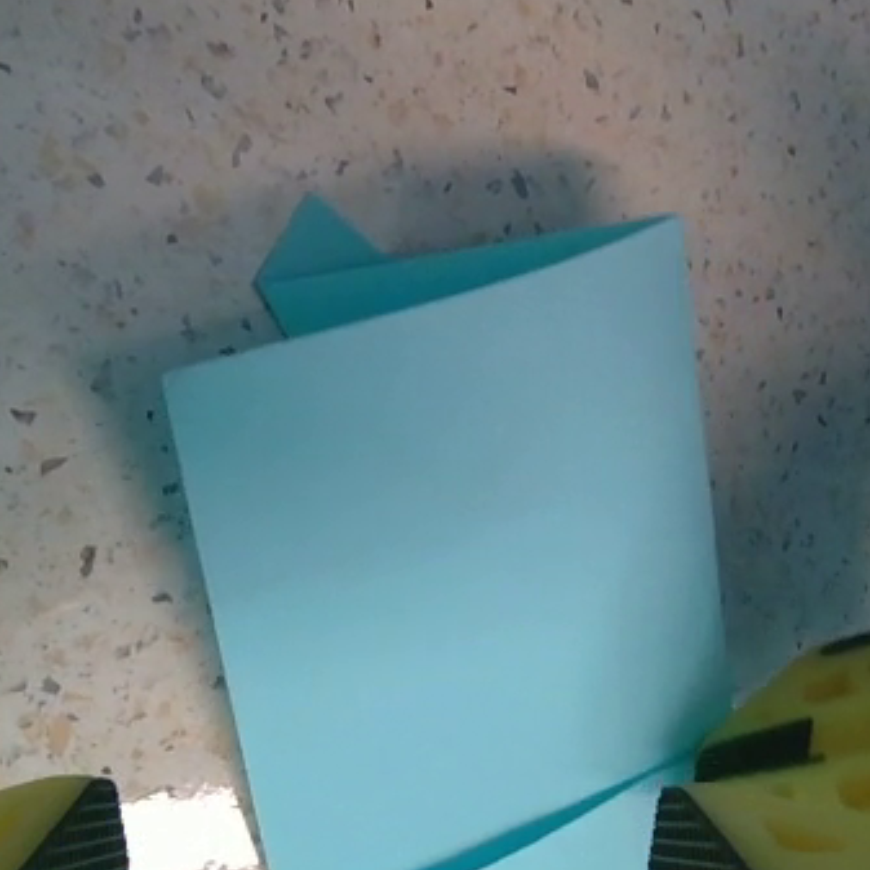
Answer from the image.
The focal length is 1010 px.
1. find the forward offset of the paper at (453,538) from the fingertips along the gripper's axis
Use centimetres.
7.2 cm
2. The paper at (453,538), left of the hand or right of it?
right
